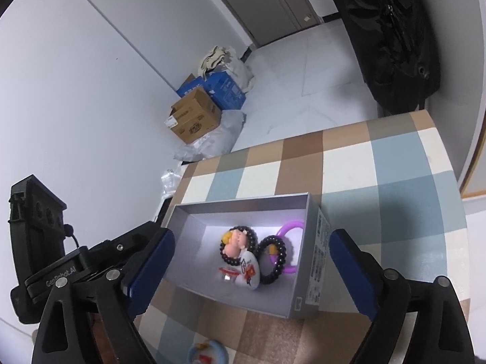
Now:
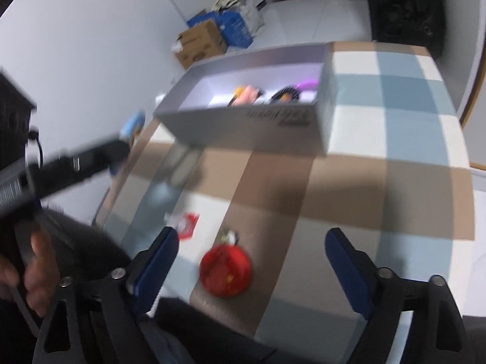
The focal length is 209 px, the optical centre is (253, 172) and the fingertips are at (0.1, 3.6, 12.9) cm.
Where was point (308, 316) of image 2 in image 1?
out of view
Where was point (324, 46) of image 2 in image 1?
[306, 197]
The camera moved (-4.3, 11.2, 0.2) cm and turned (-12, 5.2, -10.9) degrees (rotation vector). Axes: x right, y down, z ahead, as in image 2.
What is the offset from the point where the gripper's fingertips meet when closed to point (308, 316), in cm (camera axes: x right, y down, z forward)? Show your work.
In image 1: out of view, so can't triangulate
Estimated depth ~ 10.9 cm
Right of the camera ~ 3.7 cm
Down from the camera ~ 9.5 cm
Offset = (right, down, depth) - fingertips = (3.7, 9.5, 10.9) - (0.1, 3.6, 12.9) = (3.6, 5.9, -2.0) cm
Would closing now pinch that exact spot? no
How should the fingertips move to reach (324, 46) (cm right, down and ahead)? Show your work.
In image 1: (306, 197)
Lens distortion: too large to triangulate
Estimated depth ~ 16.3 cm
Right of the camera ~ 6.8 cm
Down from the camera ~ -12.1 cm
Offset = (right, down, depth) - fingertips = (6.8, -12.1, 16.3) - (0.1, 3.6, 12.9) = (6.7, -15.7, 3.4) cm
Would closing now pinch that exact spot? no
